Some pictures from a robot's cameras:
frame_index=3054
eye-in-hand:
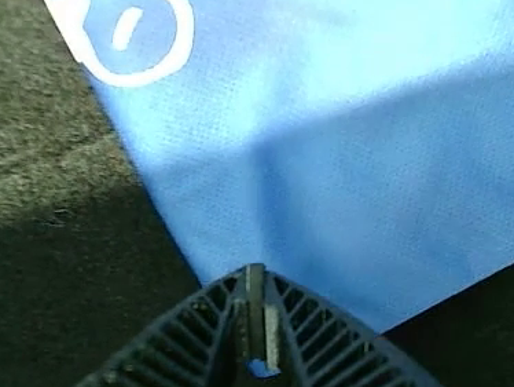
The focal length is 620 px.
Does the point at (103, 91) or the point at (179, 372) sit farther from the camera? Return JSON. {"answer": "point at (103, 91)"}
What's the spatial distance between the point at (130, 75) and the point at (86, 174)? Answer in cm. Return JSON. {"answer_cm": 3.6}
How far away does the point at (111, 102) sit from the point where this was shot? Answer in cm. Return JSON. {"answer_cm": 17.0}
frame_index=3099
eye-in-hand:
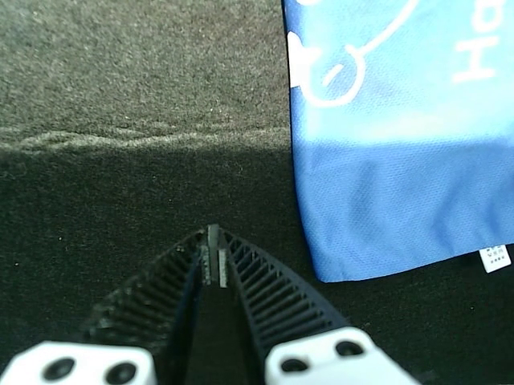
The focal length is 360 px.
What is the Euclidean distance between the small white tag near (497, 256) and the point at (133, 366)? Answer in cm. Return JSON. {"answer_cm": 22.0}
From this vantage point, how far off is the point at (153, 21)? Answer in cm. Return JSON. {"answer_cm": 16.4}
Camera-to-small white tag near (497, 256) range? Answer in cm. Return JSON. {"answer_cm": 21.6}
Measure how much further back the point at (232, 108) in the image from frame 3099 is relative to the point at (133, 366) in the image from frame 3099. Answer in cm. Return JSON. {"answer_cm": 10.6}
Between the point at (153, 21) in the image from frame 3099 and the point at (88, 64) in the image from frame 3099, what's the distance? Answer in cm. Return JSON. {"answer_cm": 3.6}
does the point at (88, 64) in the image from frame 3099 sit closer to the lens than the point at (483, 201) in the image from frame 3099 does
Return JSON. {"answer": true}
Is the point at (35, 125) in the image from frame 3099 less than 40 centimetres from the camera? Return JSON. {"answer": true}
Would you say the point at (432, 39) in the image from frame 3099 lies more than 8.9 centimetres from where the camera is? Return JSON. {"answer": true}
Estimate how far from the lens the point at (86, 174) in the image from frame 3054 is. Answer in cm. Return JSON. {"answer_cm": 18.7}
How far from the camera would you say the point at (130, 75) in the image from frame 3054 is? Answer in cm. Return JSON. {"answer_cm": 16.7}
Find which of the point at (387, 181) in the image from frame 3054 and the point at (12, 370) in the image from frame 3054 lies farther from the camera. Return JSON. {"answer": "point at (12, 370) in the image from frame 3054"}
